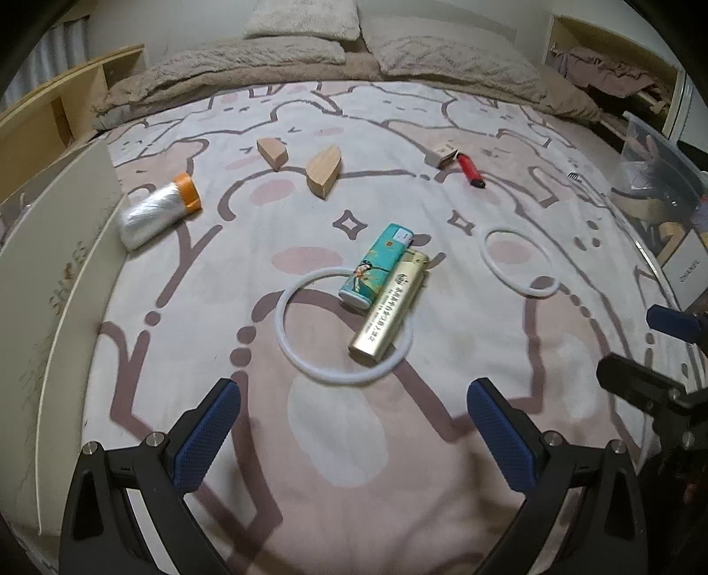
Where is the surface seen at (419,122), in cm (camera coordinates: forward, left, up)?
(38.1, -11.7, 31.0)

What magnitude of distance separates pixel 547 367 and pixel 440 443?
0.300ft

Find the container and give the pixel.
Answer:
(58,282)

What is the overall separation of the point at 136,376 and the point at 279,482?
113mm

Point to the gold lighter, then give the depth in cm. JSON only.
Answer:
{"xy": [390, 309], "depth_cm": 15.7}

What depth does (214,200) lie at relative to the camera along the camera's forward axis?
0.238m

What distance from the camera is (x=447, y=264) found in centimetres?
19.0

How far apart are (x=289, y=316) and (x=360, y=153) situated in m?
0.234

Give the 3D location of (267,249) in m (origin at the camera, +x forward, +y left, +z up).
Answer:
(0.195, 0.063, 0.041)

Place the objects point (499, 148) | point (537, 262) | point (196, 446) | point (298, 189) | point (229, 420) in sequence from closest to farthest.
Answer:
point (196, 446)
point (229, 420)
point (537, 262)
point (298, 189)
point (499, 148)

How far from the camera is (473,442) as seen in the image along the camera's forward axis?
118 millimetres

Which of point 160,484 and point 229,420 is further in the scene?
point 229,420

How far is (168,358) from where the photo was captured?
14.0cm

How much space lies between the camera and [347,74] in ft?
1.854

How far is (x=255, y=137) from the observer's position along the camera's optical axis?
1.094 ft

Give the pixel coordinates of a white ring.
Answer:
[288,336]

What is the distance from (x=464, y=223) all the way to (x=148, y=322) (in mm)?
267

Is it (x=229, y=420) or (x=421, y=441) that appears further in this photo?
(x=421, y=441)

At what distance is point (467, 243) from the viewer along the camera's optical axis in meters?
0.204

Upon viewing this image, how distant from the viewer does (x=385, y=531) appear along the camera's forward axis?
94 mm
